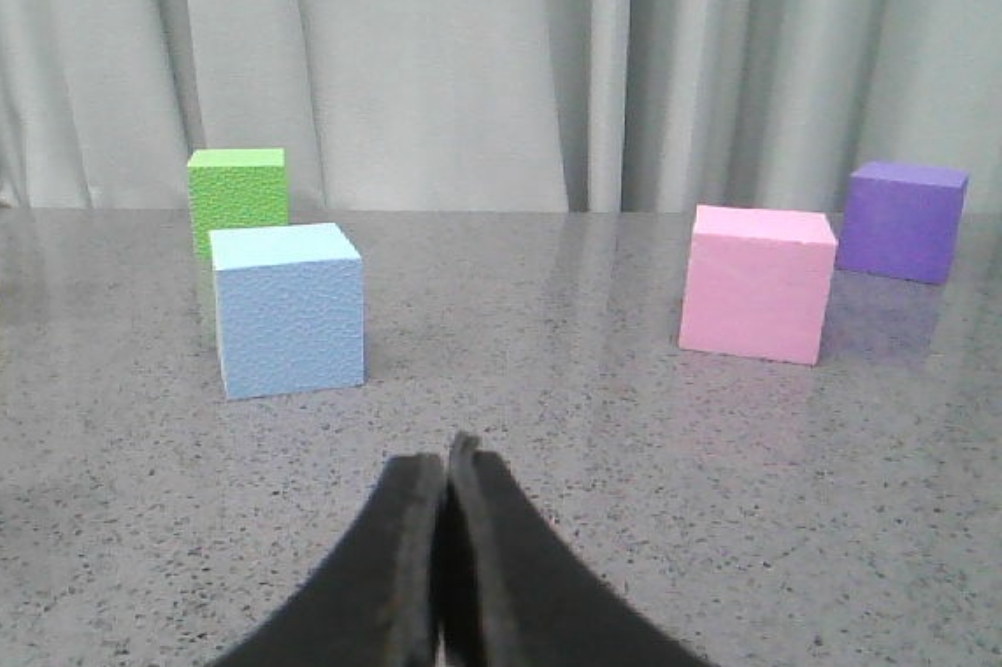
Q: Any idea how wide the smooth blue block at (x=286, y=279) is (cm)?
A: 6.1
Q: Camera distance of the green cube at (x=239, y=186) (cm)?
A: 55.0
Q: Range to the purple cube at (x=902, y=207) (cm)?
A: 52.2
